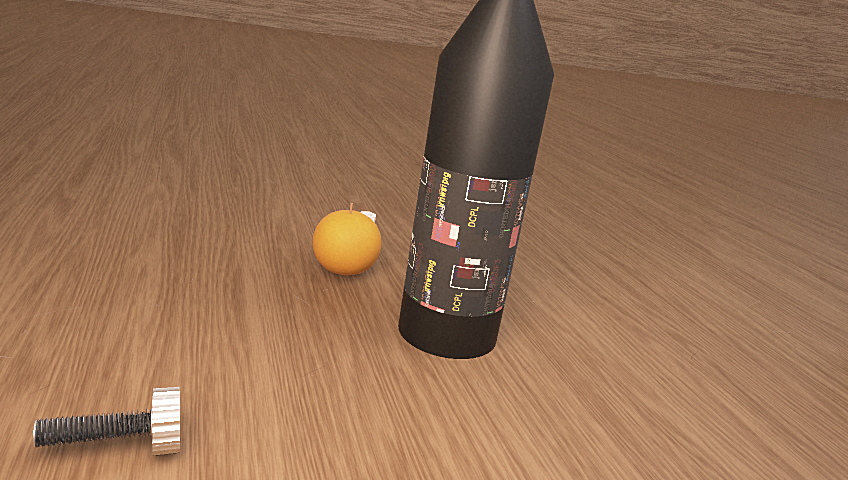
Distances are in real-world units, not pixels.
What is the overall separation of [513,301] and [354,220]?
0.179 m

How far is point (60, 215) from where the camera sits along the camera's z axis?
2.232 ft

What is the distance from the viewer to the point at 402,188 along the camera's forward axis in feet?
3.133

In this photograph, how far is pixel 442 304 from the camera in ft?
1.684

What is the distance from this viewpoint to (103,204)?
28.58 inches

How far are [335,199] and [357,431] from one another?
478mm

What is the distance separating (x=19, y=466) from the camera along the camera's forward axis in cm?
35.6

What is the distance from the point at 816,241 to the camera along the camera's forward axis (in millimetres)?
1021

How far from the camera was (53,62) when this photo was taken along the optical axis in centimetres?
146.7

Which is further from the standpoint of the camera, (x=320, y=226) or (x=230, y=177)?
(x=230, y=177)

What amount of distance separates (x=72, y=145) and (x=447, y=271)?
67.8cm

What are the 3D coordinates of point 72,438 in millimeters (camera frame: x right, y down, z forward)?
(-195, 110, 357)

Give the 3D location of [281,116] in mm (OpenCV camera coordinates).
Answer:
(-286, -248, 1293)

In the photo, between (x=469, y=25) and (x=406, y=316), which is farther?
(x=406, y=316)

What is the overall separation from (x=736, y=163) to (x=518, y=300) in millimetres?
1150

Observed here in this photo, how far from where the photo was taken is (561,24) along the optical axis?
3602 mm

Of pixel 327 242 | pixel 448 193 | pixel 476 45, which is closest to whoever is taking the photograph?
pixel 476 45

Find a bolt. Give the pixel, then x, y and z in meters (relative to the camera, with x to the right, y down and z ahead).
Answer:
(114, 425), at (-0.175, 0.105, 0.364)
